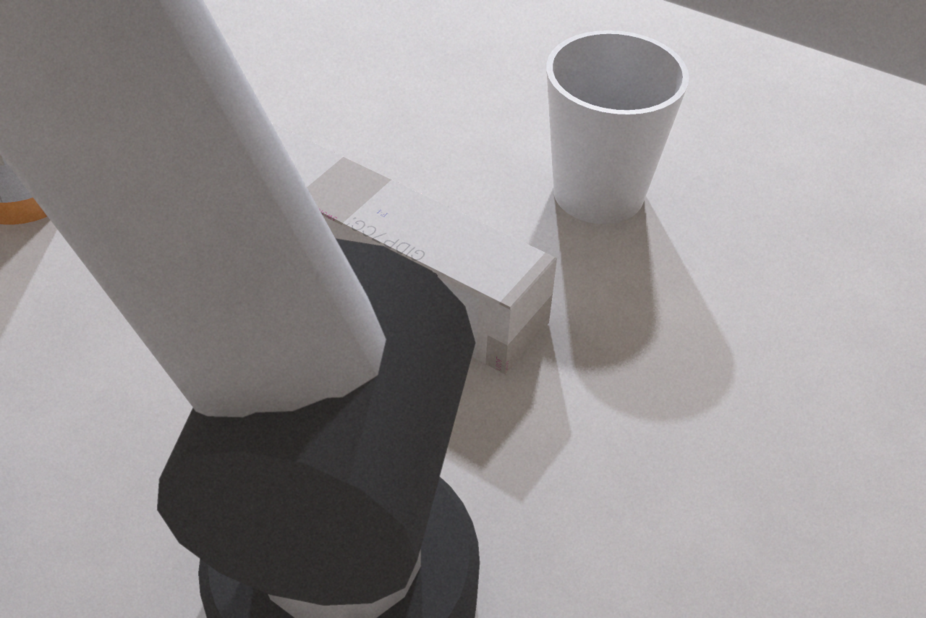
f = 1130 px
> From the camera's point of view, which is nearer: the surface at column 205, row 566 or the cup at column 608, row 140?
The surface at column 205, row 566
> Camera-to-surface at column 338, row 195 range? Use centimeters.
52.9 cm
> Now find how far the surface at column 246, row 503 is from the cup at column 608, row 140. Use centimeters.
28.9 cm
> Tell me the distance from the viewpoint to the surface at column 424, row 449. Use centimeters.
32.6 cm
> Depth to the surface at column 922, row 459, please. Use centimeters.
49.0 cm
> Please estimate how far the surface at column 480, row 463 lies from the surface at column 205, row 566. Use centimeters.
12.8 cm
